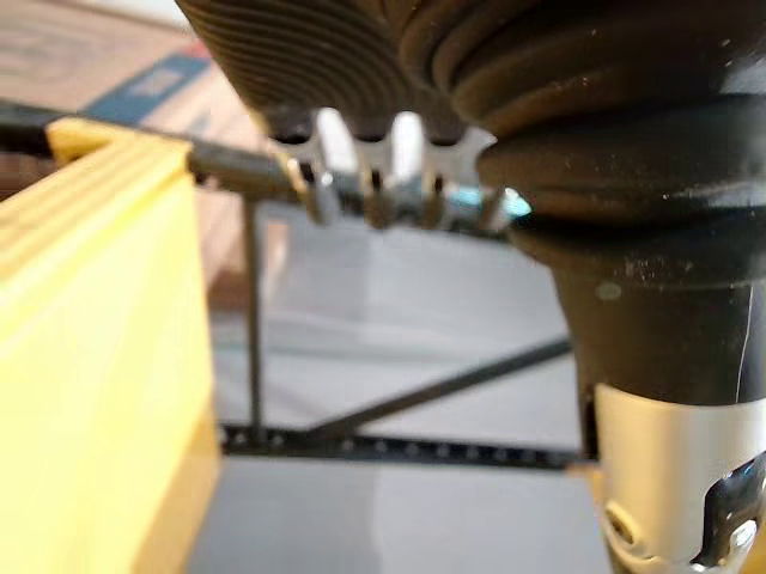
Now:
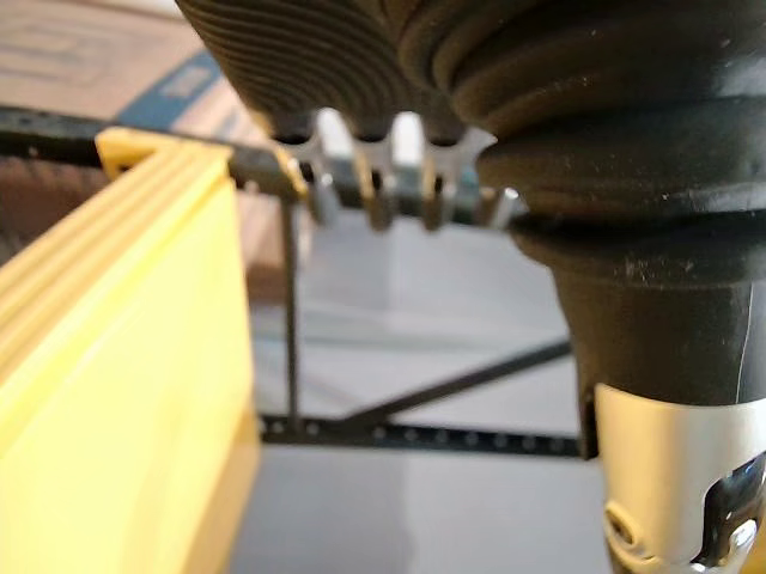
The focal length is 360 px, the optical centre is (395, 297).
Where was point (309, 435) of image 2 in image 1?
[273, 447]
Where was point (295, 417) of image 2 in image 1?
[258, 428]
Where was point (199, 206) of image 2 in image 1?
[151, 198]
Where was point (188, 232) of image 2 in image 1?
[136, 224]
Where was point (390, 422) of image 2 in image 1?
[359, 434]
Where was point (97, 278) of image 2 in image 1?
[24, 263]
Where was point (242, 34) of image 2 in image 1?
on the gripper
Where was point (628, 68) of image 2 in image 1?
on the gripper
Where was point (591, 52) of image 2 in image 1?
on the gripper
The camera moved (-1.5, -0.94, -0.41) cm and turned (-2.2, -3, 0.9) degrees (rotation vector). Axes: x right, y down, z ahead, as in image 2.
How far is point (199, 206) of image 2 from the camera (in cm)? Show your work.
In image 1: (151, 198)
Lens distortion: small
Corrected for the turn = (151, 198) rotated by (2.2, 3, -0.9) degrees = (174, 190)
Shift in x = 174 - 199 = -25 px
Pixels from centre = 174 - 395 = -221 px
Depth = (focal length · move right - pixels from centre · move ahead) / shift = (360 · (-1.5) - (-221) · (-0.41)) / (-25) = (-540 - 90.61) / (-25) = -630.61 / (-25) = 25.2 cm
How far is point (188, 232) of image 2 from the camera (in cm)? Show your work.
In image 1: (136, 224)
Lens distortion: small
Corrected for the turn = (136, 224) rotated by (2.2, 3, -0.9) degrees = (160, 216)
Shift in x = 160 - 188 = -28 px
Pixels from centre = 160 - 395 = -235 px
Depth = (focal length · move right - pixels from centre · move ahead) / shift = (360 · (-1.5) - (-235) · (-0.41)) / (-28) = (-540 - 96.35) / (-28) = -636.35 / (-28) = 22.7 cm
